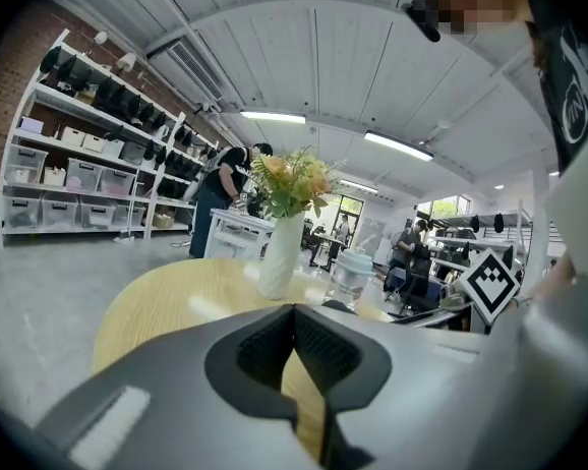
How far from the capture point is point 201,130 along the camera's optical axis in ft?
8.875

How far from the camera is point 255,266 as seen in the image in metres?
0.489

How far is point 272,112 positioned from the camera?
219.5 centimetres

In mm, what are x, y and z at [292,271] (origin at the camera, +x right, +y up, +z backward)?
(-3, -79, -330)

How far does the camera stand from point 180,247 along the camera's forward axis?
217.3cm

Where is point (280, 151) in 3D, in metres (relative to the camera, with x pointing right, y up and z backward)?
(-0.444, 2.717, -4.555)

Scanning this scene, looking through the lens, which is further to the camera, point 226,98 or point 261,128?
point 261,128

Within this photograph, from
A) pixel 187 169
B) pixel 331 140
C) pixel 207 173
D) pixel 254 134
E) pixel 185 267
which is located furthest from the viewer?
pixel 254 134

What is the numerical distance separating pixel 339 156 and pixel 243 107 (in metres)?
2.669

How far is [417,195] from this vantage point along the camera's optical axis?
3.981 m

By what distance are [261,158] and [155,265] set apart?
6.821ft

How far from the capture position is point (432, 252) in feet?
8.786

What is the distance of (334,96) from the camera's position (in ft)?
6.094

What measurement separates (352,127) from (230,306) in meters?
3.157

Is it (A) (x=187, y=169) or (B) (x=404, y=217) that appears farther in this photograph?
(B) (x=404, y=217)

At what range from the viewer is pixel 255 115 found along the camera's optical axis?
2.322 meters

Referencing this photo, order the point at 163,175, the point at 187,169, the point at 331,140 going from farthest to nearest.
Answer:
the point at 331,140, the point at 187,169, the point at 163,175

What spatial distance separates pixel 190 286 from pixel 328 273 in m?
3.567

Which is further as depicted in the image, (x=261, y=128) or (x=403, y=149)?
(x=261, y=128)

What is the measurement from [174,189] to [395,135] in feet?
13.480

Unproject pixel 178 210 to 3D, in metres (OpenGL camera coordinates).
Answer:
(-2.544, 0.537, -2.886)

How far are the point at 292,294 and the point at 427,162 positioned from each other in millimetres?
3932

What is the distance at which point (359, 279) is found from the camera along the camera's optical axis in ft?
1.139
